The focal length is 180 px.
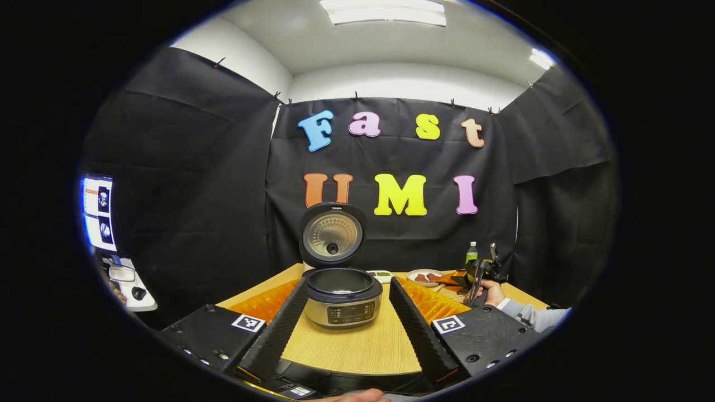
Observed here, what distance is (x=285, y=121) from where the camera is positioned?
1.166 meters

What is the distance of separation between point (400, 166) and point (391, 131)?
30.1cm

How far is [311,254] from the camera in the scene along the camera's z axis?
1.826 feet

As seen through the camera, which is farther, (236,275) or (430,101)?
(430,101)

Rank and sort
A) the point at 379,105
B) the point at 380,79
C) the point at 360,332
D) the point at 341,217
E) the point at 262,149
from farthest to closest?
the point at 380,79
the point at 379,105
the point at 262,149
the point at 341,217
the point at 360,332

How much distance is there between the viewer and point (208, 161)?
676mm

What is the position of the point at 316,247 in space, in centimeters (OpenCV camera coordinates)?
(-13.3, 16.4, 56.9)

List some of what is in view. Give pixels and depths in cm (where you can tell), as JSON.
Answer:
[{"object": "lit screen", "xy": [99, 211]}, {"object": "rice cooker", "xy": [341, 298], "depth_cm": 37.8}, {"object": "wooden table", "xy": [357, 345]}]

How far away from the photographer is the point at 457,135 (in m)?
1.104

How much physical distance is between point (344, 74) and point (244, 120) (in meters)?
1.542

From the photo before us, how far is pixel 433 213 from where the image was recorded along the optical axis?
112.2 centimetres

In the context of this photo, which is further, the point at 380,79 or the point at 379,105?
the point at 380,79

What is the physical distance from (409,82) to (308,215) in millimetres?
1956

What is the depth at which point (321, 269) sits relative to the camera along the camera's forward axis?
0.549m

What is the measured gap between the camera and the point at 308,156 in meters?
1.181

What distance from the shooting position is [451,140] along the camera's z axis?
3.657 feet

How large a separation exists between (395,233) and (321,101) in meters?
1.267

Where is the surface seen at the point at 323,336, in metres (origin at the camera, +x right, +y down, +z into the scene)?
(-0.088, 0.405, 0.349)
